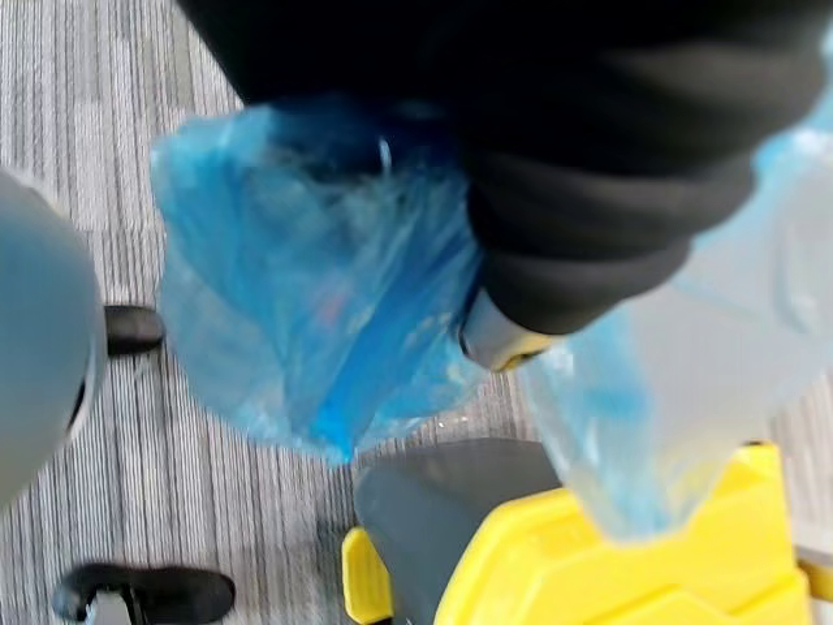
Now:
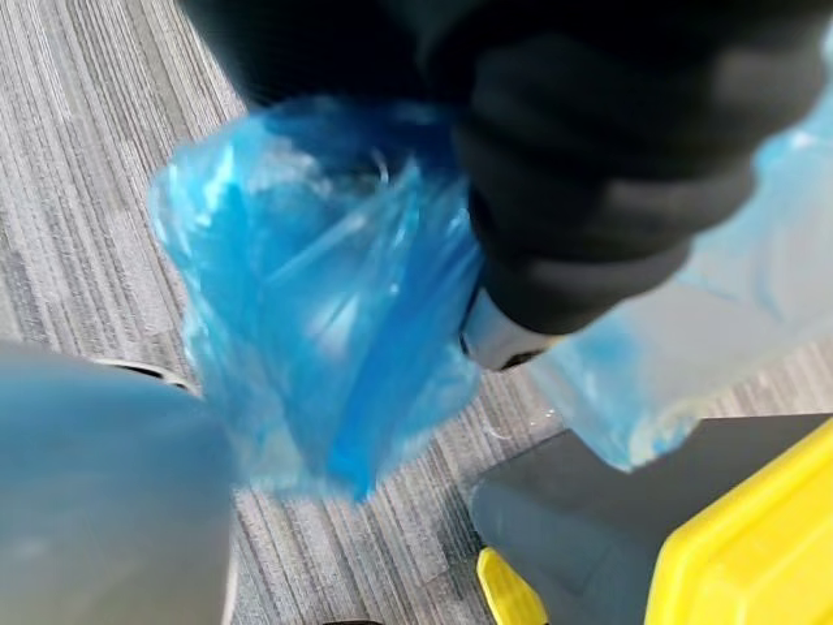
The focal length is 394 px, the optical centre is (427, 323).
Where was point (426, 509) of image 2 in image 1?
[312, 478]
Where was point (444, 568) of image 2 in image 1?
[311, 538]
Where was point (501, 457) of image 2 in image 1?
[402, 448]
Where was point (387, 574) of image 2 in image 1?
[251, 529]
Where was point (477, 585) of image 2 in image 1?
[337, 559]
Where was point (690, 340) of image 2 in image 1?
hidden
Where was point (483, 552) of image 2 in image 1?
[353, 530]
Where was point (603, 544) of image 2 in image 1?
[449, 516]
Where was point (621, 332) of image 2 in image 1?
hidden
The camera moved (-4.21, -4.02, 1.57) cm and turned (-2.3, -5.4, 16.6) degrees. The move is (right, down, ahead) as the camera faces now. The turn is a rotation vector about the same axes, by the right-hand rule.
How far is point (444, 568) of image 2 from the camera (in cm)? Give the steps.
Match in image 1: (311, 538)
Lens distortion: small
Corrected for the turn = (311, 538) rotated by (2.3, 5.4, -16.6) degrees = (413, 533)
Shift in y = 533 − 568 = -35 px
Pixels from centre = 533 − 323 = 210 px
Depth = (focal length × move down − pixels from centre × move ahead) ÷ shift = (394 × (-4.02) − 210 × 1.57) ÷ (-35) = (-1583.88 − 329.7) ÷ (-35) = -1913.58 ÷ (-35) = 54.7 cm
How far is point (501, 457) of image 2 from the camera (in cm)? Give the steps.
Match in image 1: (402, 448)
Lens distortion: small
Corrected for the turn = (402, 448) rotated by (2.3, 5.4, -16.6) degrees = (473, 428)
Shift in y = 428 − 457 = -29 px
Pixels from centre = 428 − 323 = 105 px
Depth = (focal length × move down − pixels from centre × move ahead) ÷ shift = (394 × (-4.02) − 105 × 1.57) ÷ (-29) = (-1583.88 − 164.85) ÷ (-29) = -1748.73 ÷ (-29) = 60.3 cm
